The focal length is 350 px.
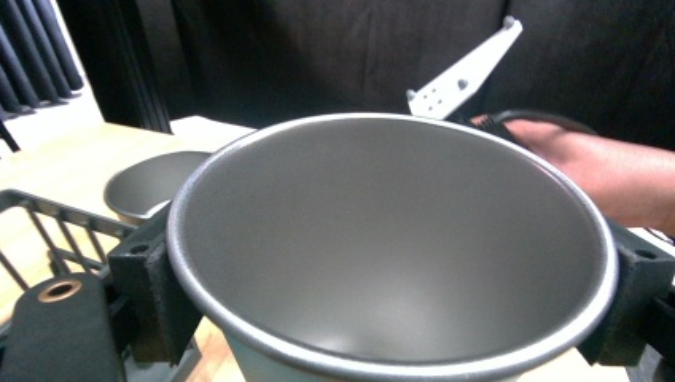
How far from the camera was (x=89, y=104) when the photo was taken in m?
1.902

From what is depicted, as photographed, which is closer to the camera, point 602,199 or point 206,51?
point 602,199

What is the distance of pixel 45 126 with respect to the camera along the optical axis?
5.576ft

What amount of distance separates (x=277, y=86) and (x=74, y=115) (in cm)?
128.8

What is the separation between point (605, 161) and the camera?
218 mm

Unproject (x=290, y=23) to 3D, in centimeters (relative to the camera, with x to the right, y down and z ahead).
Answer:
(-15.1, -54.1, 110.5)

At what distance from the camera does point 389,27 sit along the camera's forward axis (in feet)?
3.308

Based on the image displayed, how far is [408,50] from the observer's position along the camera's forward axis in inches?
40.20

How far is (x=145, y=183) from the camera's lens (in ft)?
0.779

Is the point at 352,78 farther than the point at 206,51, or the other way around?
the point at 206,51

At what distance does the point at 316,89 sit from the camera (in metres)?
1.204

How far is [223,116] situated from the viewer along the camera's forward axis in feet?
4.699

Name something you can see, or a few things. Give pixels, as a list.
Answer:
- held cup (398, 245)

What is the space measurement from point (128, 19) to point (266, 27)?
444 mm

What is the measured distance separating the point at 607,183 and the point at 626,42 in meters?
0.896

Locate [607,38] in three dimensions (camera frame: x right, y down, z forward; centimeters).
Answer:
(66.4, -37.6, 84.4)

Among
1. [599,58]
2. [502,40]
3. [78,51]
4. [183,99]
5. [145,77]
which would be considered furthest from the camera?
[183,99]

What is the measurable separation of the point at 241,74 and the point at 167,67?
279 mm
